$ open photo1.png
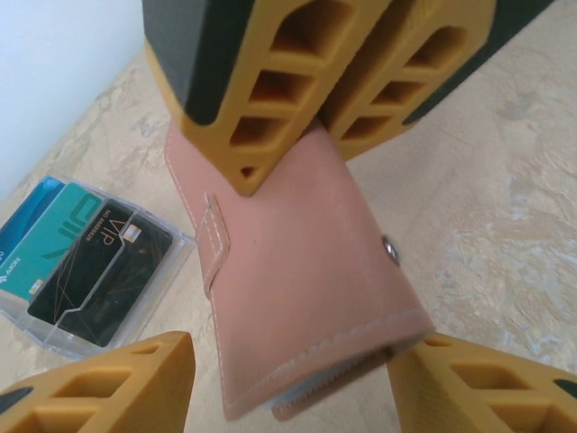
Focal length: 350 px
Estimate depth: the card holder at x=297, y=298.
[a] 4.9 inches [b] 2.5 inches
[b]
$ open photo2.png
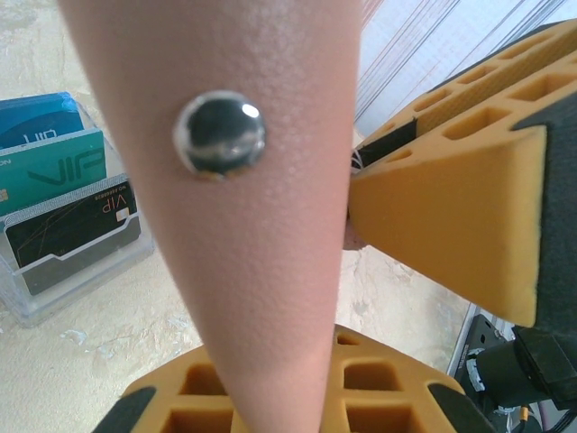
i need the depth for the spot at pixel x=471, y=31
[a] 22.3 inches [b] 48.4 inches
[a]
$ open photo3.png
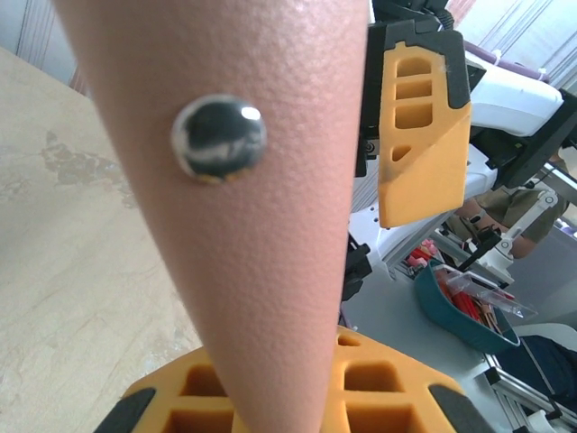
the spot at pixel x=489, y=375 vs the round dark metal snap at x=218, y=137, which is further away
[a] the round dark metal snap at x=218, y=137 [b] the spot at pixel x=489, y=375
[b]
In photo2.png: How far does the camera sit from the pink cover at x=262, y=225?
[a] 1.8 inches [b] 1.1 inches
[a]
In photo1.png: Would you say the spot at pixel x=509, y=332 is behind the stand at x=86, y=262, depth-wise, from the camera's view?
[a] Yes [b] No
[b]
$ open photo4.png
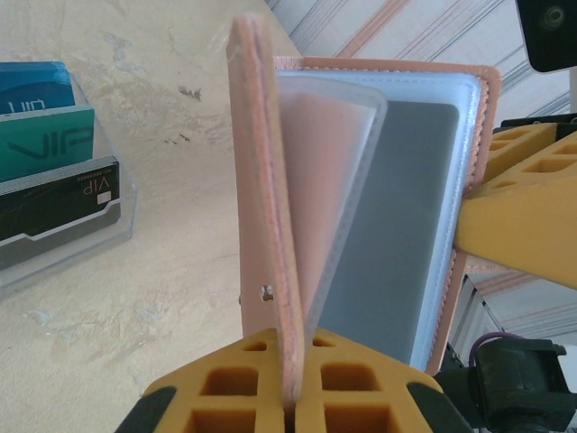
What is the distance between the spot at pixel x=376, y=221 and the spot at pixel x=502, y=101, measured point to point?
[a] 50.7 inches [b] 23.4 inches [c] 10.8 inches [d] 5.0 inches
[b]
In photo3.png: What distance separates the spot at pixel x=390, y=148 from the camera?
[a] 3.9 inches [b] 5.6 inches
[a]
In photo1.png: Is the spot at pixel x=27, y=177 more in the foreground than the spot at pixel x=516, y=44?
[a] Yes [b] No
[b]
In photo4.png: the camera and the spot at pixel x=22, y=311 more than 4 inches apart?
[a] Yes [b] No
[a]
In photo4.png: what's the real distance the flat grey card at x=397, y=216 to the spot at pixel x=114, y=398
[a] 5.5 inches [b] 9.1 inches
[b]
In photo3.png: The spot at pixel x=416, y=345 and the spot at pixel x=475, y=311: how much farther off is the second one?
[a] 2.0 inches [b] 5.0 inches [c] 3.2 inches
[b]
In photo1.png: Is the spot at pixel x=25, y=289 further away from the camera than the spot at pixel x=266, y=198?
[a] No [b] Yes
[b]
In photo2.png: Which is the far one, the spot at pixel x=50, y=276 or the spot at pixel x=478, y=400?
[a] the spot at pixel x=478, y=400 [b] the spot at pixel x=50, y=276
[a]
